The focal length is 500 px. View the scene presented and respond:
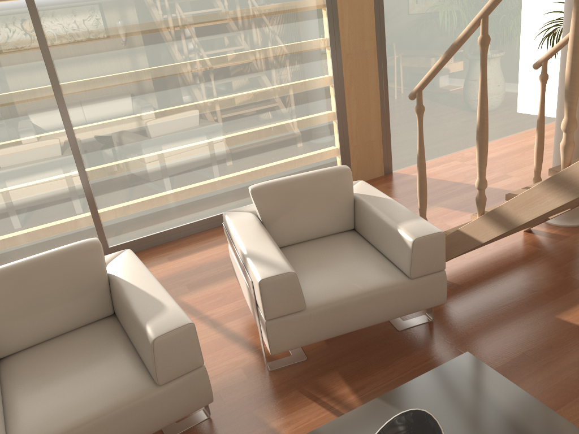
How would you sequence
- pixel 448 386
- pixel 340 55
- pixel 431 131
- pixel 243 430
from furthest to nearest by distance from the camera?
pixel 431 131 > pixel 340 55 > pixel 243 430 > pixel 448 386

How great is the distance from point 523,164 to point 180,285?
128 inches

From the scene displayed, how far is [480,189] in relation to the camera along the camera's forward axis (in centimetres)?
236

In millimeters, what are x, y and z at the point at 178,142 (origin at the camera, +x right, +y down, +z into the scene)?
(-841, -567, 3795)

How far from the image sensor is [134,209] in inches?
149

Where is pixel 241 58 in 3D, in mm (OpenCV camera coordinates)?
(-369, -1209, 3823)

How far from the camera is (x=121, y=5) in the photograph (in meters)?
3.35

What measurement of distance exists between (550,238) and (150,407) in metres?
2.67

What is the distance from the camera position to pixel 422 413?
152cm

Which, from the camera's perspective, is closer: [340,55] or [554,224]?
[554,224]

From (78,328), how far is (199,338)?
68 centimetres

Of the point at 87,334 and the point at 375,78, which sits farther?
the point at 375,78

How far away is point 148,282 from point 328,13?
283 cm

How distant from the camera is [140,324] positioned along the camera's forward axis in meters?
1.90

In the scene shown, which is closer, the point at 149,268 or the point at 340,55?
the point at 149,268

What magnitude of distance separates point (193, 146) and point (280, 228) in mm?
1480

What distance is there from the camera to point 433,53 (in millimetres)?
4644

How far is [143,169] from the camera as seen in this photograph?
3.74 m

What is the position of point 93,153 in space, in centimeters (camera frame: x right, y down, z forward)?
(-138, -45, 354)

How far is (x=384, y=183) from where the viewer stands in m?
4.57

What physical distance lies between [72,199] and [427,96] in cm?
325

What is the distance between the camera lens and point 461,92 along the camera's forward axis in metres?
4.94

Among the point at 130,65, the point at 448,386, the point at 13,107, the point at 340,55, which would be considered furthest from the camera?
the point at 340,55
